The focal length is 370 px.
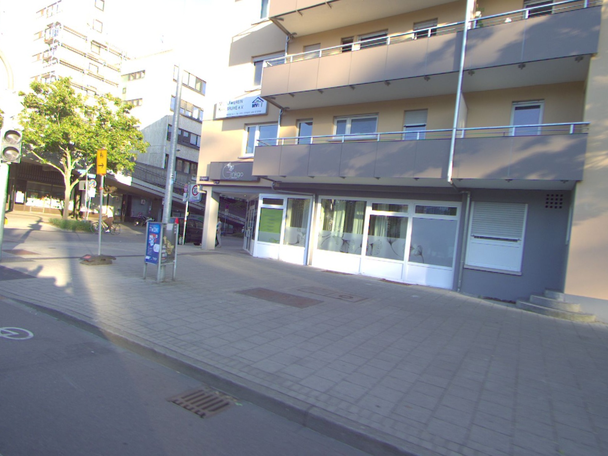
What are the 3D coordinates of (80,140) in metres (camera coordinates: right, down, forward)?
(-14.50, -5.45, 23.90)

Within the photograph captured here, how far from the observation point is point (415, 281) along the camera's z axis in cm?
1216

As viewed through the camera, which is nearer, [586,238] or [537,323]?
[537,323]

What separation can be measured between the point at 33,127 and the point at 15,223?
617 centimetres

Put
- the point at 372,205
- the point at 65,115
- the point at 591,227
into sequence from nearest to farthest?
the point at 591,227 < the point at 372,205 < the point at 65,115

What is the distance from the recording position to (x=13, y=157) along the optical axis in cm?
877

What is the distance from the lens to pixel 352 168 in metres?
11.6

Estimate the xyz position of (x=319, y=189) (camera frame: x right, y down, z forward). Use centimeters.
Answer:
(58, -139, 1397)

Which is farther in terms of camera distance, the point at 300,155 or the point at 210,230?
the point at 210,230

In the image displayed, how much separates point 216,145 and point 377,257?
8.78 m

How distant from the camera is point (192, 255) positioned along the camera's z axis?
13.9 metres

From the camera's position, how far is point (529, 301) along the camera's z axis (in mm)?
9631

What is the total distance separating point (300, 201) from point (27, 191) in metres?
41.1

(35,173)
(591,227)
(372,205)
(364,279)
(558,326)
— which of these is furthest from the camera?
(35,173)

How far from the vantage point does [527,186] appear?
33.2 ft

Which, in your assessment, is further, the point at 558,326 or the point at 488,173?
the point at 488,173

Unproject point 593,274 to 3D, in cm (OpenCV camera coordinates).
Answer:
(643, 100, 859)

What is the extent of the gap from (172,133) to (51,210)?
126 feet

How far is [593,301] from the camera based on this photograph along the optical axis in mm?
8570

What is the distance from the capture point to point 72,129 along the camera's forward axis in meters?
23.8

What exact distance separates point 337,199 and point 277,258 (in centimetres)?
338

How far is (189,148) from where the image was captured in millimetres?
48601

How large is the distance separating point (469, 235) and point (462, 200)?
1.01m
